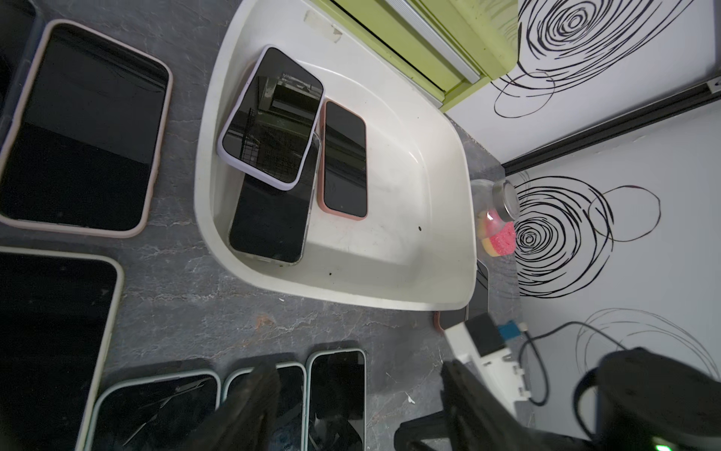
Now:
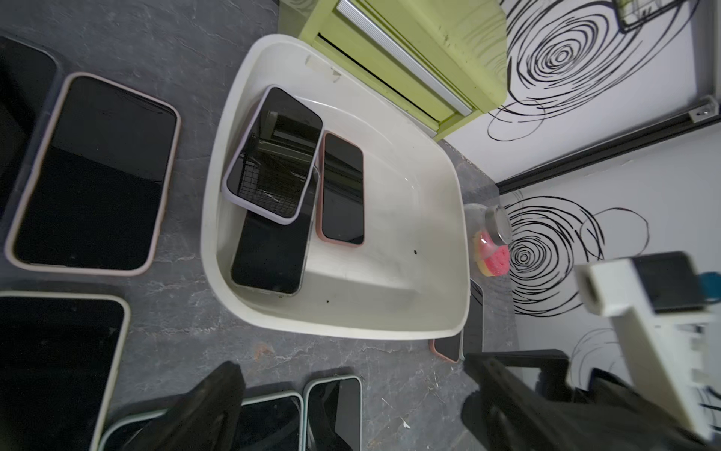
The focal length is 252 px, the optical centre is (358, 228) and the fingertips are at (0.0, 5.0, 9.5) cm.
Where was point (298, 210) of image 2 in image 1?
[298, 174]
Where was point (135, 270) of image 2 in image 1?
[128, 231]
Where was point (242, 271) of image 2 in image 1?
[241, 238]
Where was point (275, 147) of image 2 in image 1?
[273, 119]
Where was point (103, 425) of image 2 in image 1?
[97, 388]
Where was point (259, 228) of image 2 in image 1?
[257, 194]
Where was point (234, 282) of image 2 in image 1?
[232, 247]
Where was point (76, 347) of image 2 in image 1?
[67, 307]
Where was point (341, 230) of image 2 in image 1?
[343, 202]
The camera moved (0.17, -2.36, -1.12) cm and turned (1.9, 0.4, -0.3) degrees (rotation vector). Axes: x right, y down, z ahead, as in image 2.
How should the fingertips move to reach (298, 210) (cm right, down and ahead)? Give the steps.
Match in image 1: (298, 174)
Lens distortion: small, but non-square pixels can throw off triangulation
Depth by eye ~ 27.0 cm
Right of the camera = (x - centre x) * depth / focal length = (298 - 358) * 27.0 / 252 = -6.4 cm
Down from the camera = (y - centre y) * depth / focal length = (210 - 228) * 27.0 / 252 = -1.9 cm
From the fingertips = (right, down, depth) - fingertips = (-6.4, -1.9, 27.0) - (0.0, 5.0, 9.5) = (-6.4, -6.9, 17.5) cm
Is that point where the fingertips would close? no
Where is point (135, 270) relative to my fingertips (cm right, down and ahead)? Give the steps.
Match in image 1: (128, 231)
Lens distortion: small, but non-square pixels can throw off triangulation
Depth by eye ~ 19.8 cm
Right of the camera ~ -17.5 cm
Down from the camera ~ 3.1 cm
From the fingertips = (right, down, depth) - fingertips = (-17.5, 3.1, 19.8) - (0.0, 5.0, 9.5) = (-17.5, -1.9, 10.3) cm
Is that point where the fingertips would close? no
